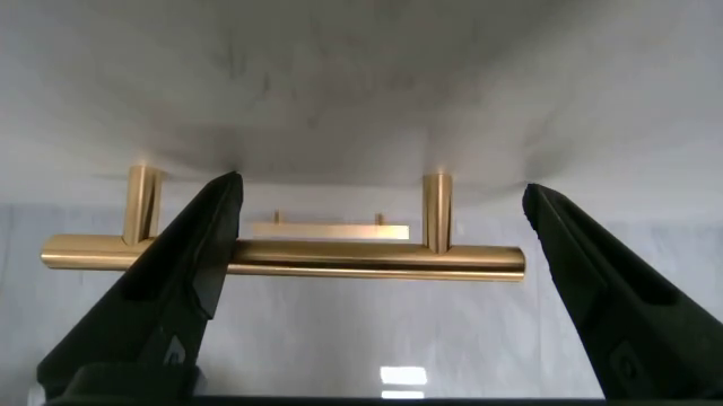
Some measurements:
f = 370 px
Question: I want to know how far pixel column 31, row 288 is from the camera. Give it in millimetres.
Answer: 478 mm

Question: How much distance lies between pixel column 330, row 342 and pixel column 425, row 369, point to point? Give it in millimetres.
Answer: 130 mm

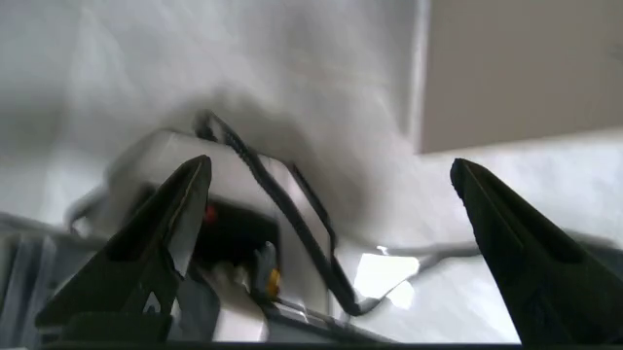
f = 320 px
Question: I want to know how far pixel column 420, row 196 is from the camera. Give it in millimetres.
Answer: 728 mm

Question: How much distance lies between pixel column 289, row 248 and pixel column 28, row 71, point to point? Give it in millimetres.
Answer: 724 mm

